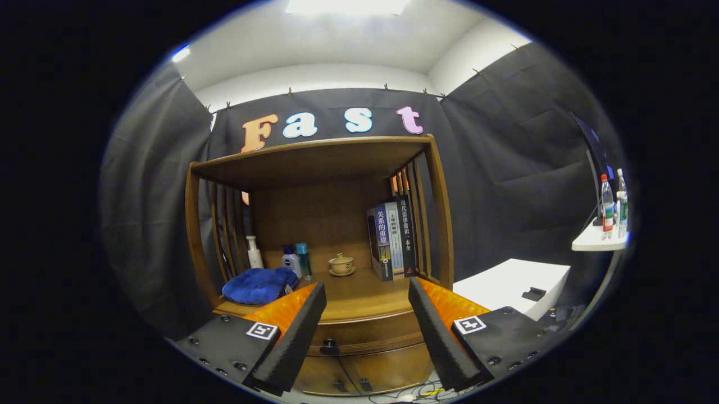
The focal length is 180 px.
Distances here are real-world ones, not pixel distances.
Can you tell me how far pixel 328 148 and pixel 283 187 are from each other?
0.397 meters

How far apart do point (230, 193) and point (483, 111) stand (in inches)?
68.58

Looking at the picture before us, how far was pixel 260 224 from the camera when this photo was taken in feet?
2.230

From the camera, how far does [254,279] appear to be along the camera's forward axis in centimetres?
42.4

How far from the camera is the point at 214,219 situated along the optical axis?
15.46 inches

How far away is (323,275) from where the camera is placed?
0.649 m

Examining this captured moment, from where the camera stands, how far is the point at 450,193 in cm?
121.1

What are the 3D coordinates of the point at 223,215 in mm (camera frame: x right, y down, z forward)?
(-421, 22, 439)

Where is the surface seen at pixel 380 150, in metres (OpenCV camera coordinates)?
(0.040, -0.159, 0.412)

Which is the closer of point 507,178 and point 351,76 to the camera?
point 507,178

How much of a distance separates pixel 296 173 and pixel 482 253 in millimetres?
1335

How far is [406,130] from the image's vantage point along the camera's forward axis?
123.3 centimetres

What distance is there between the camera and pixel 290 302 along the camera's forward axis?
10.6cm

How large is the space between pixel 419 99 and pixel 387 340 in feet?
6.037

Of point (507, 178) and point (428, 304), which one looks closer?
point (428, 304)

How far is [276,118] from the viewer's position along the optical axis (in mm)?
1102

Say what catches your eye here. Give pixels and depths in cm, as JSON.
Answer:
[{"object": "teacup", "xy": [340, 263], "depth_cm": 60.6}, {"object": "blue cloth", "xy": [258, 284], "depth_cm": 39.2}, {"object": "drawer", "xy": [365, 332], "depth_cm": 32.1}, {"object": "countertop", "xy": [360, 294], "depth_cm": 44.3}]
